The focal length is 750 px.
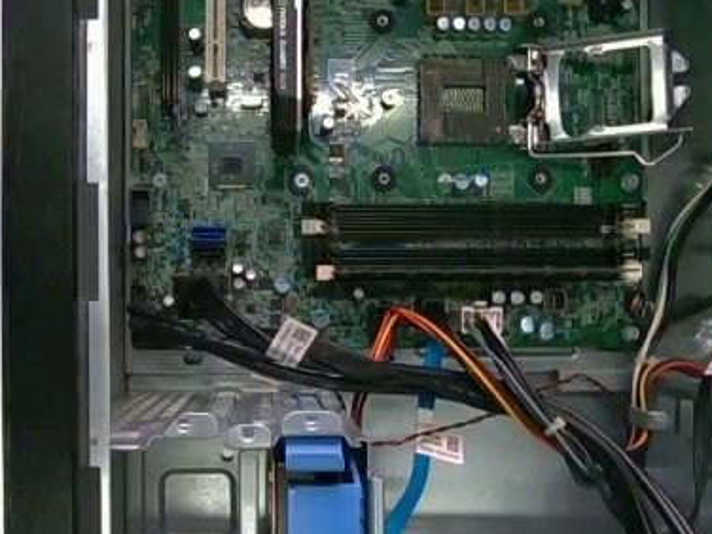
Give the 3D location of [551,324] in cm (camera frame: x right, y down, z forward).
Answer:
(9.1, 2.8, 36.3)

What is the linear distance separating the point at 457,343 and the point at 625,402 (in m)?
0.112

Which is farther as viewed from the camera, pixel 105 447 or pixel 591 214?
pixel 591 214

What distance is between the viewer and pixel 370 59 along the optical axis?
1.210ft

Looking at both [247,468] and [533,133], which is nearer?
[247,468]

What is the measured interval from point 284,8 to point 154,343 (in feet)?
0.515

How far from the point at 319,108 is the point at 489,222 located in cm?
9.7

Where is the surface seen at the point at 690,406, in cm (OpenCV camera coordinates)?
(14.1, 5.9, 32.9)

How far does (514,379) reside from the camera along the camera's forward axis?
1.032 ft

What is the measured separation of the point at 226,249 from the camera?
1.157 ft

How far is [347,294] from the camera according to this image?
0.356 m

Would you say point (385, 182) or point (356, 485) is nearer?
point (356, 485)

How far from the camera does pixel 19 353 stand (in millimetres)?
189

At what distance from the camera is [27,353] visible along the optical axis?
0.620ft

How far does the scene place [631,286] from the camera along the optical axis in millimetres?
376

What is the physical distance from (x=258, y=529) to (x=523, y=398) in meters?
0.138

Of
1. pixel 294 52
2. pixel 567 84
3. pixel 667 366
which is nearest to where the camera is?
pixel 294 52

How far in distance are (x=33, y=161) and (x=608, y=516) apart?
1.074ft

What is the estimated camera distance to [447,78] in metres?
0.370

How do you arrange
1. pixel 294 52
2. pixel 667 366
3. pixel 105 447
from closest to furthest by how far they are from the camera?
pixel 105 447 < pixel 294 52 < pixel 667 366

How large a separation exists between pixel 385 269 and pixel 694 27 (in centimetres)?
17.3

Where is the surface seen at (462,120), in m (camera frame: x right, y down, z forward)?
(0.050, -0.070, 0.370)

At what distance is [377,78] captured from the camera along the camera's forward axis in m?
0.369
